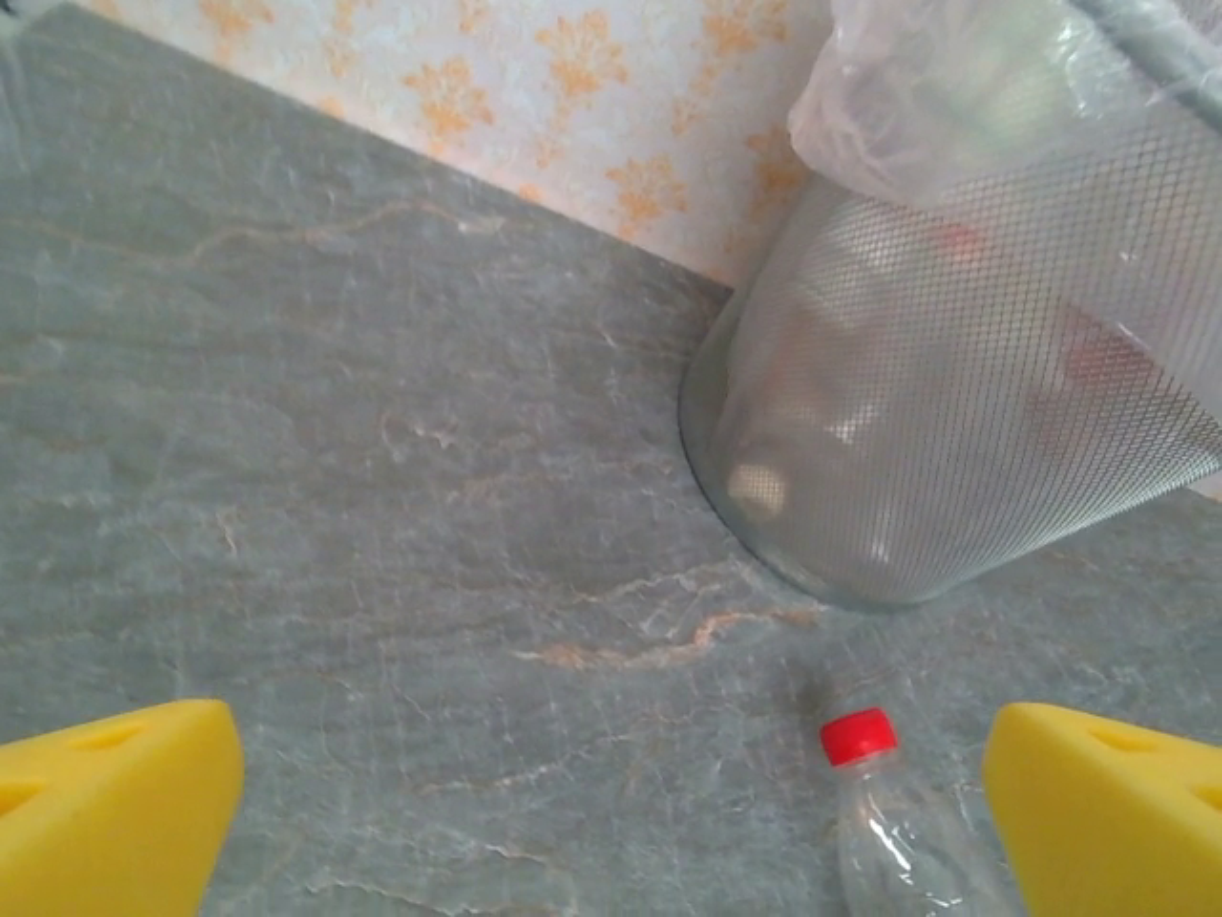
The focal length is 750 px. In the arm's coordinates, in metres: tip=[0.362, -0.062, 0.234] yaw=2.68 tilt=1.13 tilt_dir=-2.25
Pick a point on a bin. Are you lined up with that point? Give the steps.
Bin: at (955, 402)
Going straight down, the gripper lands at: (346, 909)
Gap right in the picture ≈ 0.181 m
Gap up in the picture ≈ 0.169 m
Picture right, in the arm's axes = (cos(yaw), sin(yaw)) = (cos(2.68), sin(2.68)) = (-0.895, 0.445)
Picture up, in the arm's axes = (-sin(yaw), cos(yaw)) = (-0.445, -0.895)
Move = gap right × picture right + gap up × picture up = 0.181 × (-0.895, 0.445) + 0.169 × (-0.445, -0.895) = (-0.237, -0.071) m
New position = tip + move = (0.362, -0.062) + (-0.237, -0.071) = (0.125, -0.133) m
Distance to move = √((-0.237)² + (-0.071)²) = 0.247 m
Lined up (within 0.02 m)? 0.247 ≥ 0.02, so no
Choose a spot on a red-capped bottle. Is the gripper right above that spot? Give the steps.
Red-capped bottle: at (883, 812)
Going straight down, the gripper lands at: (346, 909)
Gap right in the picture ≈ 0.222 m
Gap up in the picture ≈ 0.045 m
Picture right, in the arm's axes = (cos(yaw), sin(yaw)) = (cos(2.68), sin(2.68)) = (-0.895, 0.445)
Picture up, in the arm's axes = (-sin(yaw), cos(yaw)) = (-0.445, -0.895)
Move = gap right × picture right + gap up × picture up = 0.222 × (-0.895, 0.445) + 0.045 × (-0.445, -0.895) = (-0.219, 0.059) m
New position = tip + move = (0.362, -0.062) + (-0.219, 0.059) = (0.143, -0.003) m
Distance to move = √((-0.219)² + 0.059²) = 0.227 m
Lined up (within 0.02 m)? 0.227 ≥ 0.02, so no
